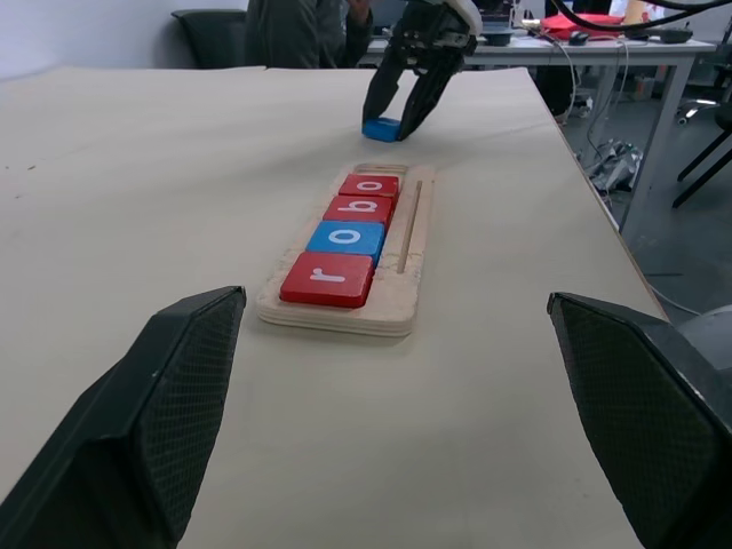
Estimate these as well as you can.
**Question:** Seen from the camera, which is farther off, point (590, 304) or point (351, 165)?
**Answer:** point (351, 165)

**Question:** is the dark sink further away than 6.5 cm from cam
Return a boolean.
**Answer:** Not in frame.

